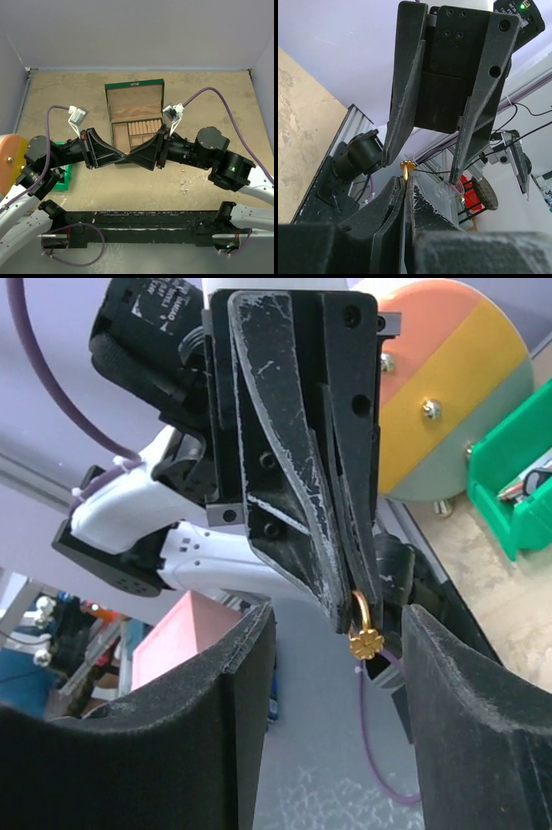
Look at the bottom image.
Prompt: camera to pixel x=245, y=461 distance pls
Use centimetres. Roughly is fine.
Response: 20

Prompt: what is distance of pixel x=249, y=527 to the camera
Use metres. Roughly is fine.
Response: 0.21

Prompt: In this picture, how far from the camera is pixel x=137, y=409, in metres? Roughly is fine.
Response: 0.71

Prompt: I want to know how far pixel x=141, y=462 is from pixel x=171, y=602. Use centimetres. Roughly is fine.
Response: 63

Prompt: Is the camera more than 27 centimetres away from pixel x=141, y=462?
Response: yep

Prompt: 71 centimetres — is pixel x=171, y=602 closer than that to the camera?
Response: nope

